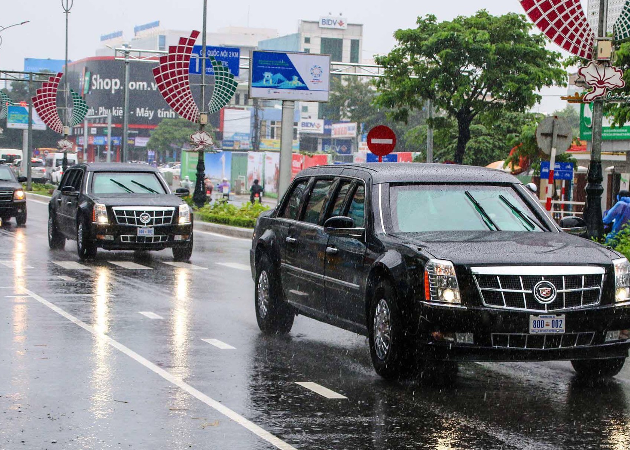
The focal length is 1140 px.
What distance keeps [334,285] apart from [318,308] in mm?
515

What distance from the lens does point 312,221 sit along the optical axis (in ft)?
35.8

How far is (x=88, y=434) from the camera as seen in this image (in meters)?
6.98

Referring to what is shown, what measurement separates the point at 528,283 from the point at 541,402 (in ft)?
2.88

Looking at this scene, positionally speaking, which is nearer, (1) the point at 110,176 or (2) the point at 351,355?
(2) the point at 351,355

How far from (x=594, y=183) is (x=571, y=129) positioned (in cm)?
272

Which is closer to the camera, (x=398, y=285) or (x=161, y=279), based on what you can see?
(x=398, y=285)

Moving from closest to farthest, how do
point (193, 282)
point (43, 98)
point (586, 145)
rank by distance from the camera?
point (193, 282) → point (586, 145) → point (43, 98)

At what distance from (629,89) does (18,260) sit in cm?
1572

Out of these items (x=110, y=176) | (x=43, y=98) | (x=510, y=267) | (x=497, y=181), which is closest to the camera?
(x=510, y=267)

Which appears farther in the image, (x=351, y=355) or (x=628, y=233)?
(x=628, y=233)

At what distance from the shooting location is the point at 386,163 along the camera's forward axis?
35.6 feet

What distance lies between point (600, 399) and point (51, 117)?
177 feet

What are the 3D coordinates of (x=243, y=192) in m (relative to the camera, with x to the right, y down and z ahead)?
(-4.74, -2.17, 75.86)

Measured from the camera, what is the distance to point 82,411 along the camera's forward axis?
25.1 ft

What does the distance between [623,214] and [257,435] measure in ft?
50.9

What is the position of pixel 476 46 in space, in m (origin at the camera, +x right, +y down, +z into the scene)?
(5.35, -5.89, 37.74)

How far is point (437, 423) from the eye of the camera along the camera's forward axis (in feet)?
24.7

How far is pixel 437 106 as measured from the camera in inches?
1566

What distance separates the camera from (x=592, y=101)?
19235 millimetres

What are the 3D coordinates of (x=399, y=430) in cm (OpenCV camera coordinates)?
(54, 132, 729)

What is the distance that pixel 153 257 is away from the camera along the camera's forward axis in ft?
72.1

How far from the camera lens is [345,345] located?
11.1 metres
